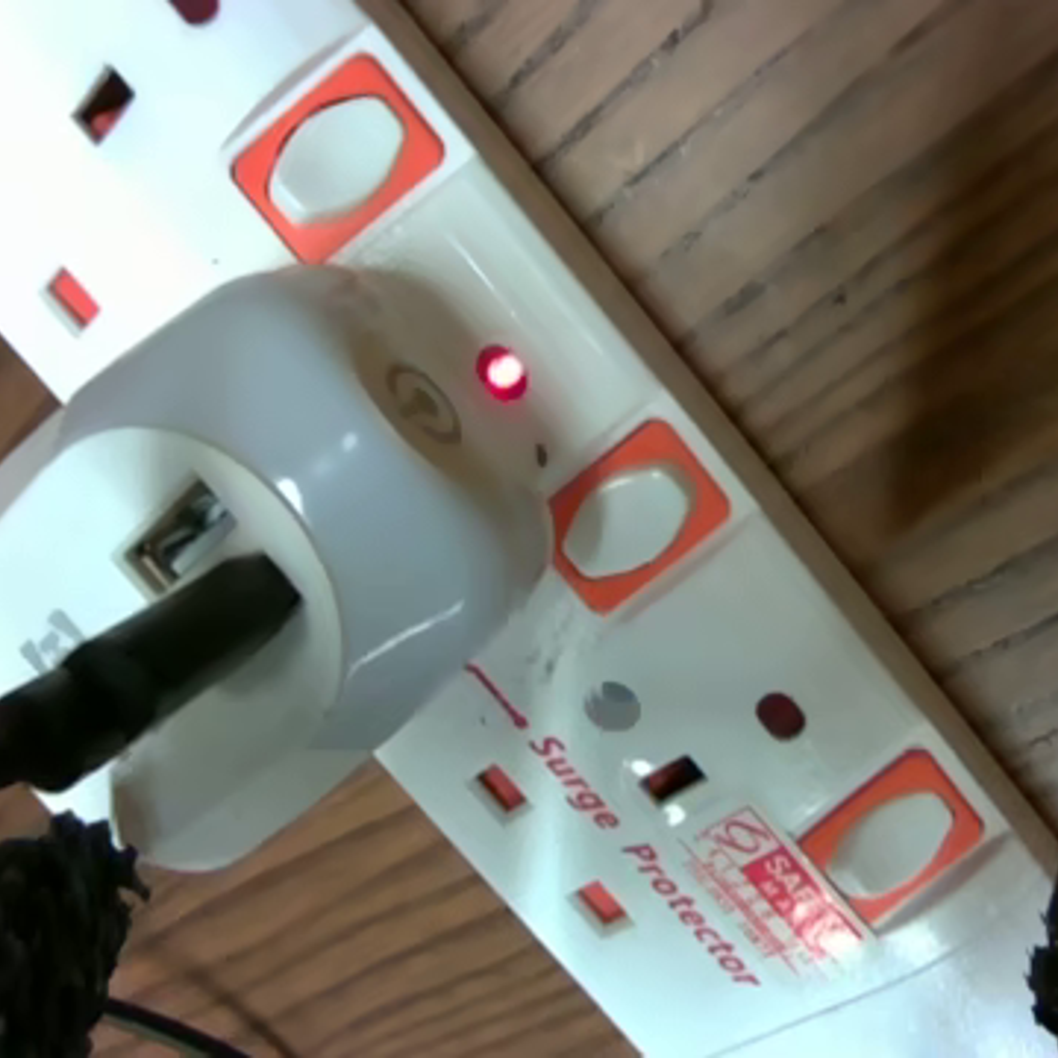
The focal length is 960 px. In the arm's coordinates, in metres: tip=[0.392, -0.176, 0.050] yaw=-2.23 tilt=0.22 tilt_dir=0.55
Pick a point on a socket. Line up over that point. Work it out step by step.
Socket: pixel (662, 747)
Going straight down, the gripper lands at: (645, 712)
Error right in the picture ~ 0.001 m
Error up in the picture ~ -0.005 m
Picture right, in the arm's axes = (cos(yaw), sin(yaw)) = (cos(-2.23), sin(-2.23)) = (-0.612, -0.790)
Picture up, in the arm's axes = (-sin(yaw), cos(yaw)) = (0.790, -0.612)
Move = error right * picture right + error up * picture up = 0.001 * (-0.612, -0.790) + (-0.005) * (0.790, -0.612) = (-0.005, 0.002) m
New position = tip + move = (0.392, -0.176) + (-0.005, 0.002) = (0.387, -0.174) m
Length of the move = sqrt((-0.005)**2 + 0.002**2) = 0.005 m
Lined up before moving (within 0.02 m)? 0.005 < 0.02, so yes
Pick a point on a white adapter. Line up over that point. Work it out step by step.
White adapter: pixel (315, 501)
Going straight down, the gripper lands at: (645, 712)
Error right in the picture ~ -0.027 m
Error up in the picture ~ 0.038 m
Picture right, in the arm's axes = (cos(yaw), sin(yaw)) = (cos(-2.23), sin(-2.23)) = (-0.612, -0.790)
Picture up, in the arm's axes = (-sin(yaw), cos(yaw)) = (0.790, -0.612)
Move = error right * picture right + error up * picture up = -0.027 * (-0.612, -0.790) + 0.038 * (0.790, -0.612) = (0.047, -0.002) m
New position = tip + move = (0.392, -0.176) + (0.047, -0.002) = (0.439, -0.178) m
Length of the move = sqrt(0.047**2 + (-0.002)**2) = 0.047 m
Lined up before moving (within 0.02 m)? 0.047 >= 0.02, so no
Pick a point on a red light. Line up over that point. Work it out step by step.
Red light: pixel (506, 374)
Going straight down, the gripper lands at: (645, 712)
Error right in the picture ~ -0.018 m
Error up in the picture ~ 0.043 m
Picture right, in the arm's axes = (cos(yaw), sin(yaw)) = (cos(-2.23), sin(-2.23)) = (-0.612, -0.790)
Picture up, in the arm's axes = (-sin(yaw), cos(yaw)) = (0.790, -0.612)
Move = error right * picture right + error up * picture up = -0.018 * (-0.612, -0.790) + 0.043 * (0.790, -0.612) = (0.045, -0.012) m
New position = tip + move = (0.392, -0.176) + (0.045, -0.012) = (0.437, -0.188) m
Length of the move = sqrt(0.045**2 + (-0.012)**2) = 0.047 m
Lined up before moving (within 0.02 m)? 0.047 >= 0.02, so no
